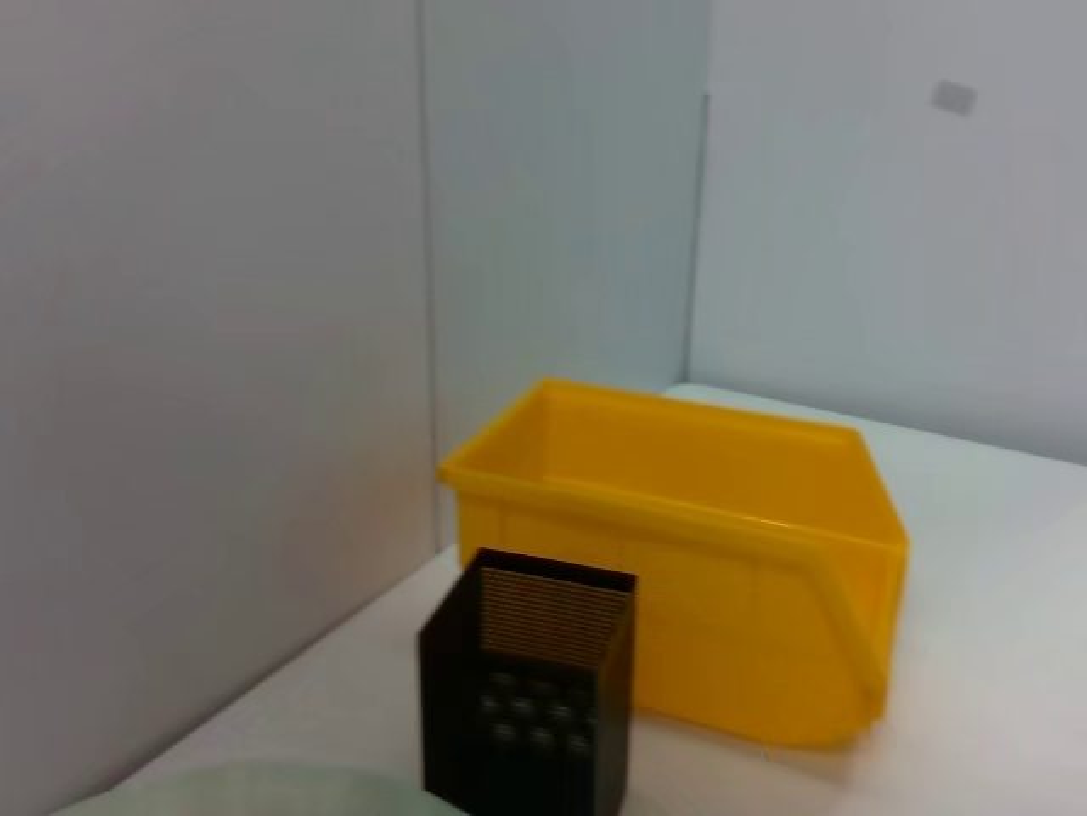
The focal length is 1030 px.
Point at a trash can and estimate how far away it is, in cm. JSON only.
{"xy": [680, 561], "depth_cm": 47.6}
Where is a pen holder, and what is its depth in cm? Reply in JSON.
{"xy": [535, 713], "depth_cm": 38.8}
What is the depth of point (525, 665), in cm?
38.2
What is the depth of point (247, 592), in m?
0.524
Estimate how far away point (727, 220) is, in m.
0.931
